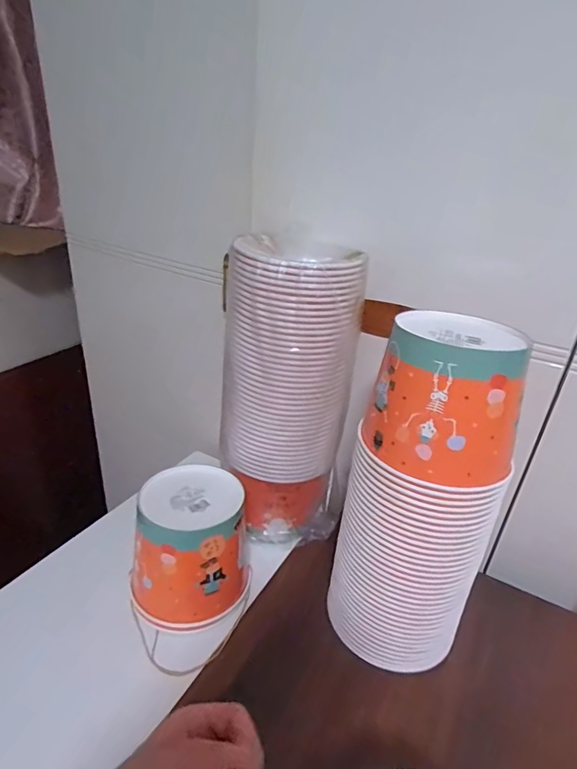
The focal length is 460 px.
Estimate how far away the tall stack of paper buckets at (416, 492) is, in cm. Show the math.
Edge pixels: (463, 315), (391, 671)
Physical span ≈ 39.7 cm
Apparent span = √((463 − 391)² + (671 − 315)²) = 363 px
Distance from the camera = focal length × physical span ÷ apparent span = 460 × 39.7 ÷ 363 = 50.3 cm
